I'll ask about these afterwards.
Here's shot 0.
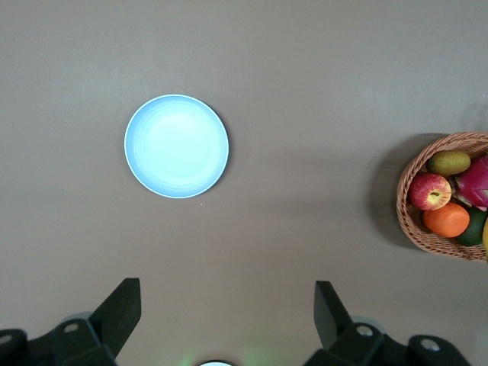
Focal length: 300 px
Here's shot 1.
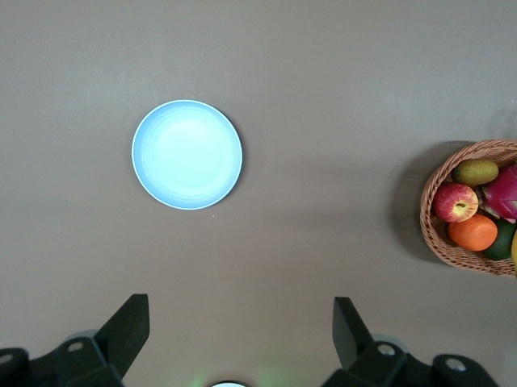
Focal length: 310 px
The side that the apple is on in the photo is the right.
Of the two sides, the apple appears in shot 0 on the right.
